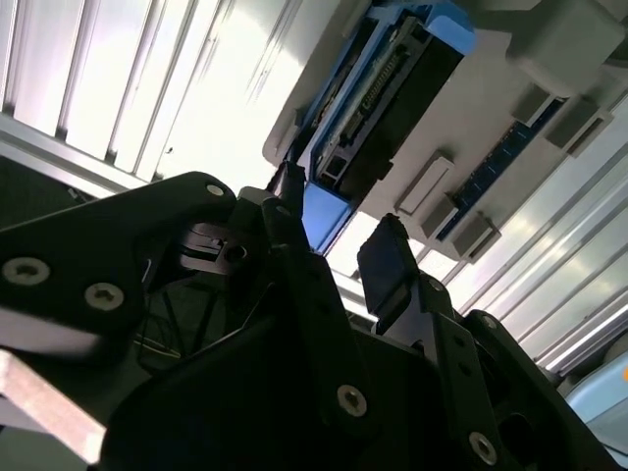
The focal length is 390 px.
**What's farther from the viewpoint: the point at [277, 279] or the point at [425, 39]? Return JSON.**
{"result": "point at [425, 39]"}

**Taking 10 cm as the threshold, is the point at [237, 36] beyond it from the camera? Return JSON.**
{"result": true}

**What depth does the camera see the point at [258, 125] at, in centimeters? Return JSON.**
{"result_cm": 30.4}

